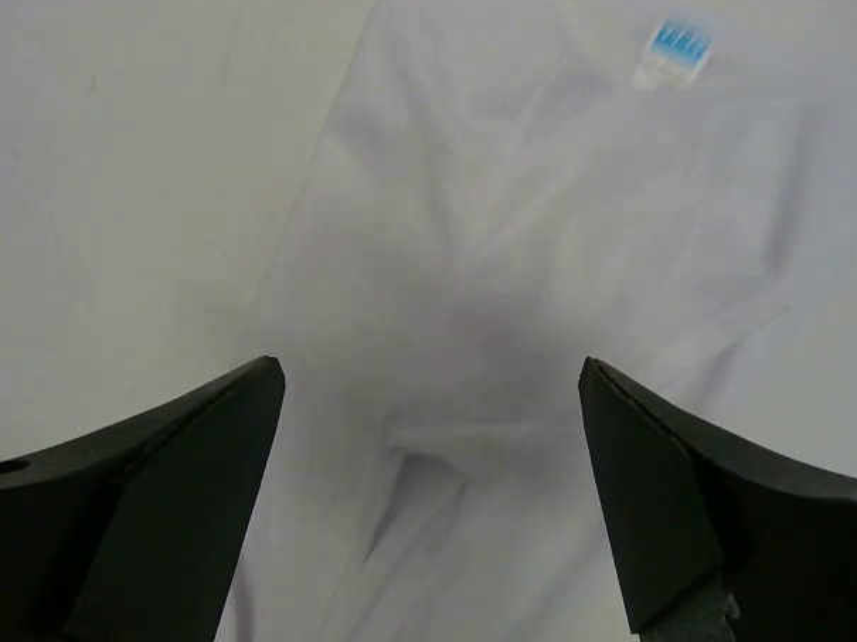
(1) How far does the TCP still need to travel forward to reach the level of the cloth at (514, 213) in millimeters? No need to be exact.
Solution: 104 mm
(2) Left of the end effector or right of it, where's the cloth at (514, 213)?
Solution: right
